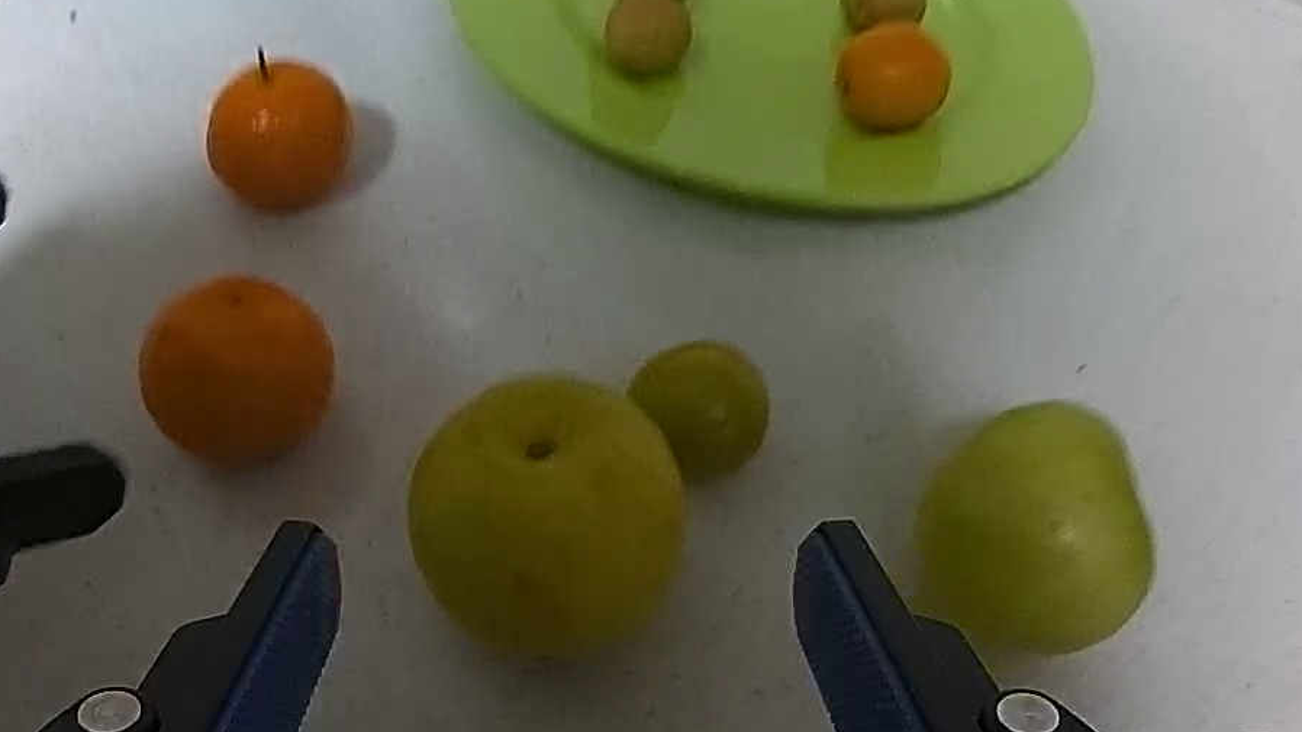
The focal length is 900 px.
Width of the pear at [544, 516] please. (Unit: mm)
roughly 46mm
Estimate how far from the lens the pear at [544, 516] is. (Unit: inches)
roughly 5.3in
